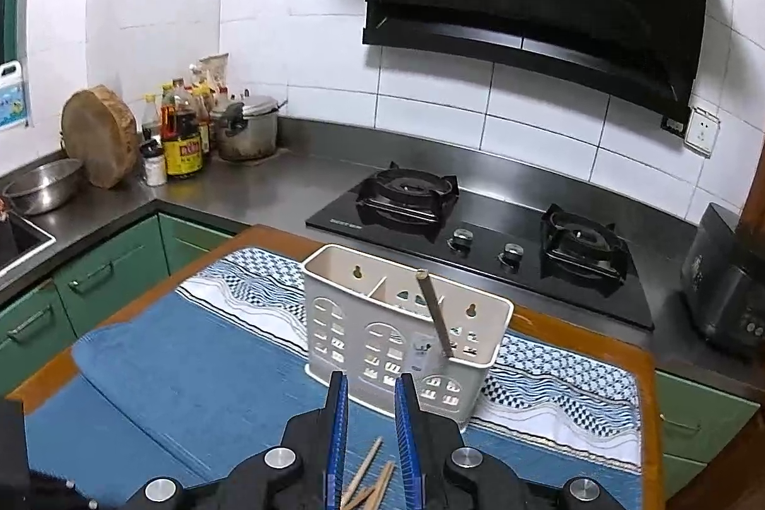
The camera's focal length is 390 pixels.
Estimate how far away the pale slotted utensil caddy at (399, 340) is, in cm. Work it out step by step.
Actual size ≈ 18.3 cm
Edges: (305, 308), (487, 370)
Size in the image = sqrt((487 - 305)^2 + (370 - 308)^2) = 192 px
Depth = focal length * actual size / size in the image = 390 * 18.3 / 192 = 37.2 cm
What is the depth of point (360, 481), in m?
0.327
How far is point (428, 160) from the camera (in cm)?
107.5
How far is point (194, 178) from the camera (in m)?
1.003
